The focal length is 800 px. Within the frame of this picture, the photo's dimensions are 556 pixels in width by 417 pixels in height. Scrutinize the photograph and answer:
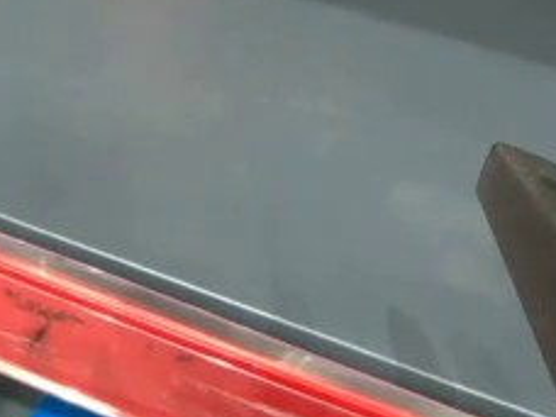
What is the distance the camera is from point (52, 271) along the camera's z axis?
0.801 ft

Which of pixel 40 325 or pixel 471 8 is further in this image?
pixel 471 8

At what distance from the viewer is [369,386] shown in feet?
0.794

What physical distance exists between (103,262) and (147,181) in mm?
35

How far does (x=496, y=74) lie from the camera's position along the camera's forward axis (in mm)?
335

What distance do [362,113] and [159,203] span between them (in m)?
0.089

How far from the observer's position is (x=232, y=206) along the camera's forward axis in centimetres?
26.7

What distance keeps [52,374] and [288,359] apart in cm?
8.5

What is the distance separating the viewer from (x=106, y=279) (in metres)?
0.243

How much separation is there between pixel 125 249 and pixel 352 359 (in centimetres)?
7.5

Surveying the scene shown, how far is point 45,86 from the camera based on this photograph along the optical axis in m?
0.279

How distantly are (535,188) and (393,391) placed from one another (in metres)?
0.134

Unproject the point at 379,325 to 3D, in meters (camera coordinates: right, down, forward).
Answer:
(0.029, 0.035, 0.254)

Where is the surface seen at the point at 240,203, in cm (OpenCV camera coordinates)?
(-1.4, -0.2, 26.8)

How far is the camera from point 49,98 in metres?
0.276

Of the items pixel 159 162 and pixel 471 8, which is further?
pixel 471 8

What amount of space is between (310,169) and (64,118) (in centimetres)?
8.8

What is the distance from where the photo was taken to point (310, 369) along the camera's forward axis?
0.792ft

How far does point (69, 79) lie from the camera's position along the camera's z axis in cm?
28.4

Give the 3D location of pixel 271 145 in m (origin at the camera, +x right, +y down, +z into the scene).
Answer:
(-0.003, -0.023, 0.287)
